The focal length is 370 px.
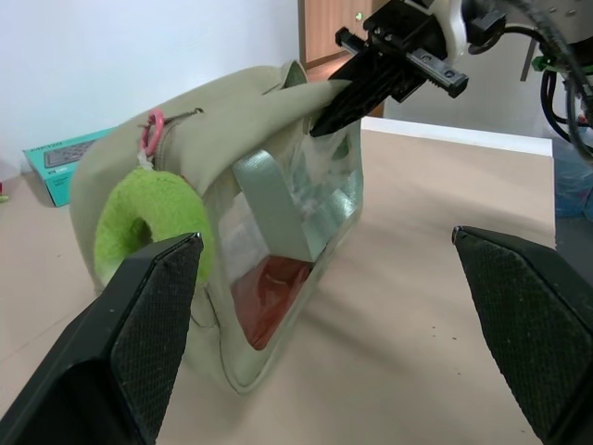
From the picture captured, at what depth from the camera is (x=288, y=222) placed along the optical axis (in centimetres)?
21.6

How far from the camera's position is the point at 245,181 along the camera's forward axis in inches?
7.65

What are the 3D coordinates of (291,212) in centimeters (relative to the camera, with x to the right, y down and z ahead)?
(-0.5, -0.6, 21.3)

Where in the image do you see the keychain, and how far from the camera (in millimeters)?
(147, 223), 149 millimeters

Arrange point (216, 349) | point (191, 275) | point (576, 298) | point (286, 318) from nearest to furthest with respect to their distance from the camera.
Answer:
point (576, 298)
point (191, 275)
point (216, 349)
point (286, 318)

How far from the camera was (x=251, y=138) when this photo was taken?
190 millimetres

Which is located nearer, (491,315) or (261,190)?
(491,315)

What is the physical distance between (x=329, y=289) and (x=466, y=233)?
249mm

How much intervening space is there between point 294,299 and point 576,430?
224mm

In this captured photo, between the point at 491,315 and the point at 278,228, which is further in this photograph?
the point at 278,228

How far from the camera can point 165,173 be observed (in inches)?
6.02

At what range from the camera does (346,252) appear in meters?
0.384

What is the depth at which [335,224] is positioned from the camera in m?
0.308

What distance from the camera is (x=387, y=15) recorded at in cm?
24.5

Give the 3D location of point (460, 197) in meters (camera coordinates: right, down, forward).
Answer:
(0.212, -0.034, 0.484)

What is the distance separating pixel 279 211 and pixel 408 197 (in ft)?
1.038

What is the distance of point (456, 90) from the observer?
225mm
